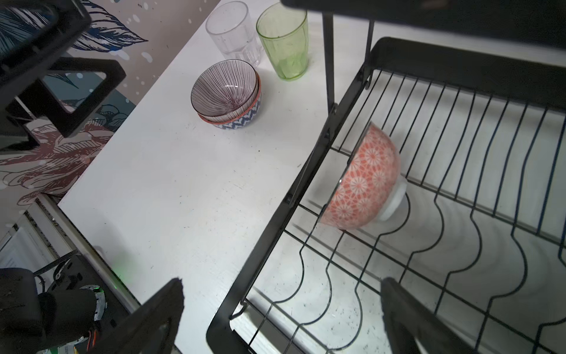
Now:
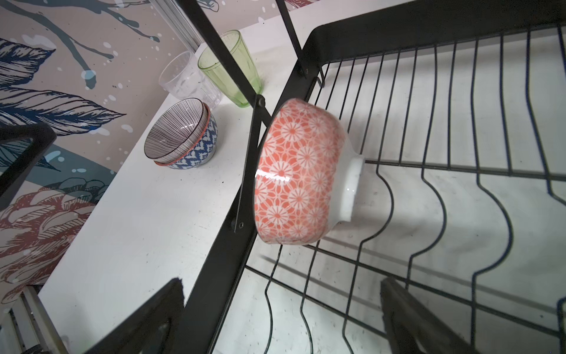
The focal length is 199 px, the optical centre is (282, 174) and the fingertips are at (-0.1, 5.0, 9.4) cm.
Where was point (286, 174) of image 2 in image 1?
[362, 187]
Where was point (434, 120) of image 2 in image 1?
[456, 155]
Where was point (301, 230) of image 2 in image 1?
[355, 223]
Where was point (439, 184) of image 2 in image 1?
[444, 208]
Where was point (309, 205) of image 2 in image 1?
[369, 210]
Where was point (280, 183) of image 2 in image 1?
[355, 192]
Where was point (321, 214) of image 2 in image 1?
[372, 216]
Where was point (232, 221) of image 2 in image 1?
[288, 198]
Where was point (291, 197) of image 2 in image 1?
[359, 203]
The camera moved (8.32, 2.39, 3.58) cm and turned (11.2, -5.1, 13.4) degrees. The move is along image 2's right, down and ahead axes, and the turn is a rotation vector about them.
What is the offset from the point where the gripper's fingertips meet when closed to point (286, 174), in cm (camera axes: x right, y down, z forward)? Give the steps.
Same point in image 1: (362, 187)
Lens distortion: small
Corrected for the turn = (362, 187) rotated by (-11.2, 5.1, -13.4) degrees = (391, 205)
Parallax in x = 391 - 286 = 105 px
Pixels from centre = 391 - 282 = 109 px
Depth = (focal length * move right - pixels from centre * move ahead) / parallax = (199 * 8.32 - 109 * 3.58) / 105 = (1655.68 - 390.22) / 105 = 1265.46 / 105 = 12.1 cm
Right of the camera = (x - centre x) * depth / focal length = (286 - 282) * 12.1 / 199 = 0.2 cm
Down from the camera = (y - centre y) * depth / focal length = (174 - 174) * 12.1 / 199 = 0.0 cm
From the fingertips = (right, down, depth) - fingertips = (0.2, 0.0, 12.1) - (-0.1, 5.0, 9.4) = (0.3, -5.0, 2.7) cm
Between the fingers? no
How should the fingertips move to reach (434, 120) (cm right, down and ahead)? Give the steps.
Same point in image 1: (456, 155)
Lens distortion: small
Corrected for the turn = (456, 155) rotated by (-11.2, 5.1, -13.4) degrees = (480, 149)
Parallax in x = 480 - 434 = 46 px
Pixels from centre = 480 - 282 = 198 px
Depth = (focal length * move right - pixels from centre * move ahead) / parallax = (199 * 8.32 - 198 * 3.58) / 46 = (1655.68 - 708.84) / 46 = 946.84 / 46 = 20.6 cm
Right of the camera ≈ 15.8 cm
Down from the camera ≈ -5.2 cm
From the fingertips = (right, down, depth) - fingertips = (15.8, -5.2, 20.6) - (-0.1, 5.0, 9.4) = (15.9, -10.2, 11.2) cm
Between the fingers? no
